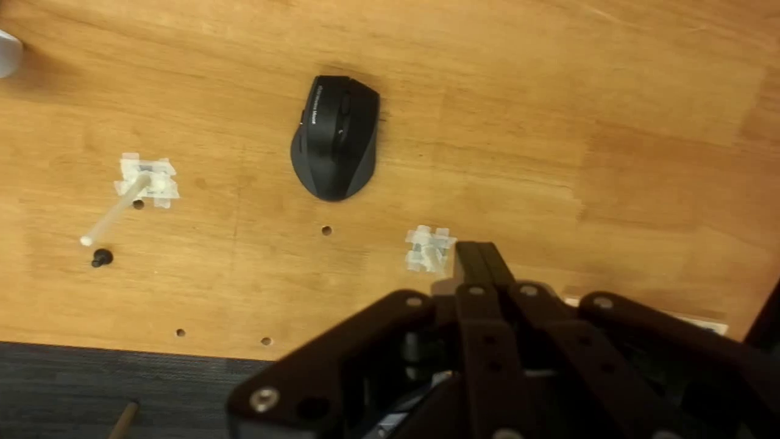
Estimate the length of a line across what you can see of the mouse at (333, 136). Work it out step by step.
True size ≈ 10.0 cm
Opposite edges: (329, 200), (338, 76)
Size in pixels = √((338 - 329)² + (200 - 76)²) = 124 px
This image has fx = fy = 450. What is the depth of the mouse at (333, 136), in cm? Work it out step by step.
Depth = focal length × true size / size in pixels = 450 × 10.0 / 124 = 36.3 cm
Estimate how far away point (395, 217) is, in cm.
41.3
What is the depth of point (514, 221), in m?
0.431
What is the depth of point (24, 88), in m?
0.334
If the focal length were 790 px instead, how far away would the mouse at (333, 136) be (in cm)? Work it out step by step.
Depth = focal length × true size / size in pixels = 790 × 10.0 / 124 = 63.7 cm
